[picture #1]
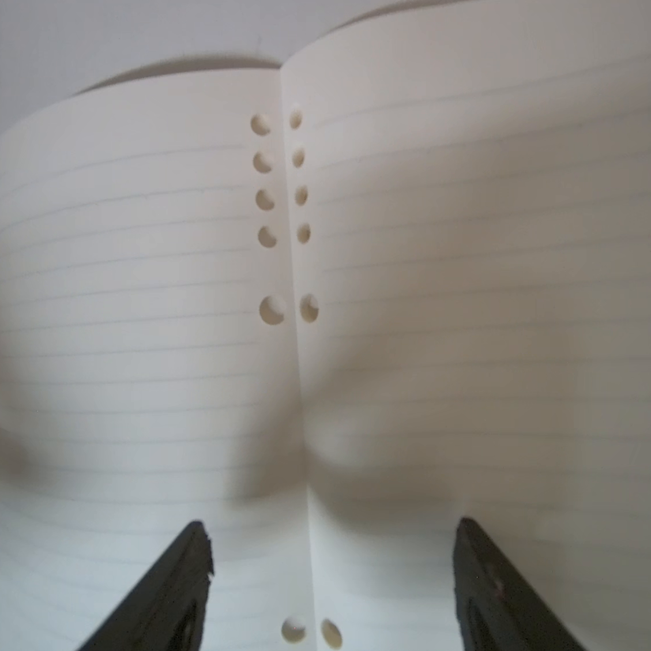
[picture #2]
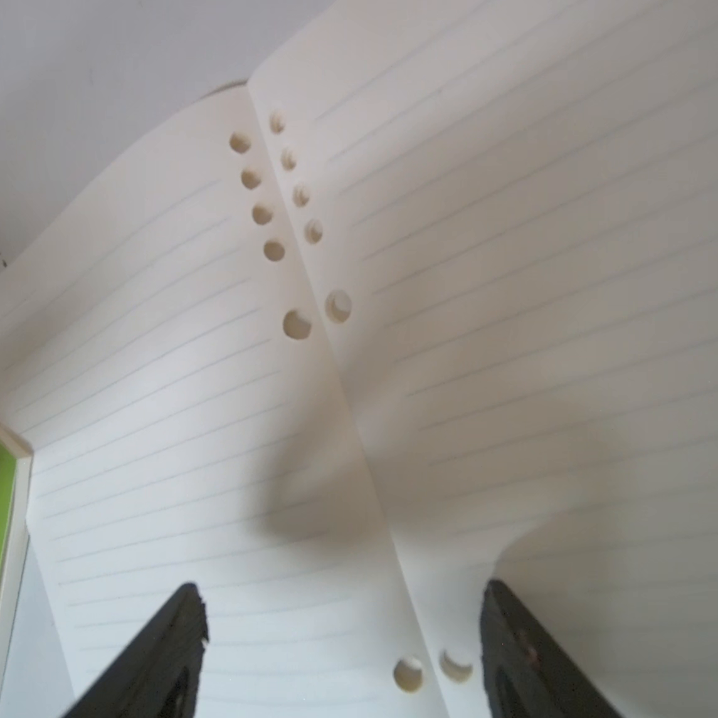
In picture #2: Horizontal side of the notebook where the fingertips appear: left
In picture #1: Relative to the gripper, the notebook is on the right.
